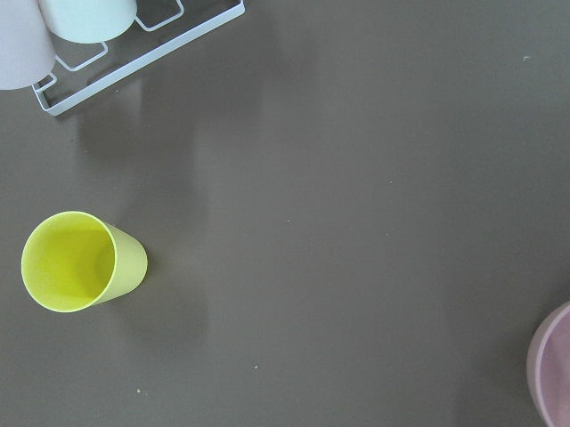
Tell me the distance from the camera to point (x=47, y=213). I need it in cm. Answer in a sentence. Point (x=47, y=213) sits 40.3 centimetres from the camera.
Where along the depth axis is point (x=225, y=116), counting from the camera? I need it in cm. Answer in a sentence. Point (x=225, y=116) appears at a camera distance of 40.3 centimetres.
What's the depth of point (x=468, y=269) in this frame? I need it in cm. Answer in a sentence. As far as I can tell, point (x=468, y=269) is 36.3 centimetres from the camera.
